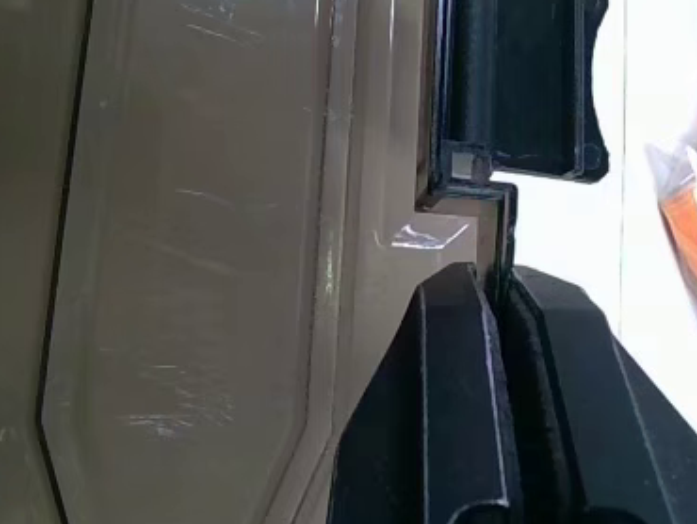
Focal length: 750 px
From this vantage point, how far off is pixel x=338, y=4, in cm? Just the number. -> 14.5
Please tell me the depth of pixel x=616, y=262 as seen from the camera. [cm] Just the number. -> 26.4
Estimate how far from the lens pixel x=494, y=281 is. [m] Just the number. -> 0.091
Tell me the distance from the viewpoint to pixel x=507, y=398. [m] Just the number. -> 0.068
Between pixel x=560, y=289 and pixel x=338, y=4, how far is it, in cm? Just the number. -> 8.4
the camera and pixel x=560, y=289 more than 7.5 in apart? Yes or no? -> No.
